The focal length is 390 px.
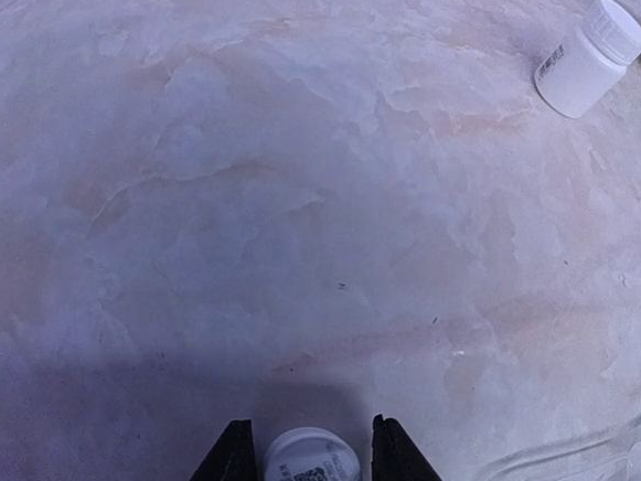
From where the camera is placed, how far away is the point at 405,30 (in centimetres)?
16.2

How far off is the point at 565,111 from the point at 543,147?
32 mm

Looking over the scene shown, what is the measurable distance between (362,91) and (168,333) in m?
0.111

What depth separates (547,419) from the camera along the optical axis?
0.357 ft

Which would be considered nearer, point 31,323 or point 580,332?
point 31,323

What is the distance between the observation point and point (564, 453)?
10.5 cm

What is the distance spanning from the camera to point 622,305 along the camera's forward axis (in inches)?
5.09

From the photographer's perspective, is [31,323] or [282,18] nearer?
[31,323]

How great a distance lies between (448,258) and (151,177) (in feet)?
0.331

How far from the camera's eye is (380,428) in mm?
88

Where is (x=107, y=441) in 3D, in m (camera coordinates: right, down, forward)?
(-0.060, 0.057, 0.089)

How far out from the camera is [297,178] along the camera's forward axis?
12.6 centimetres

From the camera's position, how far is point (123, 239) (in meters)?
0.110

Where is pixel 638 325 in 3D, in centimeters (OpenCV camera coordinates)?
(13.8, 3.7, 12.7)

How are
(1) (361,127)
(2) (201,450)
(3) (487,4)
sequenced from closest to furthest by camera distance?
(2) (201,450) → (1) (361,127) → (3) (487,4)

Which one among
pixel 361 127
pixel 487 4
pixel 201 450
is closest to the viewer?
pixel 201 450

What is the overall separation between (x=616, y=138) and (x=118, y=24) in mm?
257

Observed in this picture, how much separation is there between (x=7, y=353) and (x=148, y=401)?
5.1cm

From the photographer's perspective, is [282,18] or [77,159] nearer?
[77,159]

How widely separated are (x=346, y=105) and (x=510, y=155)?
70mm

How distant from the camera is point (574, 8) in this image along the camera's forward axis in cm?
21.4

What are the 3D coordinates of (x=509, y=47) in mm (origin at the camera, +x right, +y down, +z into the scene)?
(100, -101, 173)

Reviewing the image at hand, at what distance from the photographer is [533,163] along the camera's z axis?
145mm
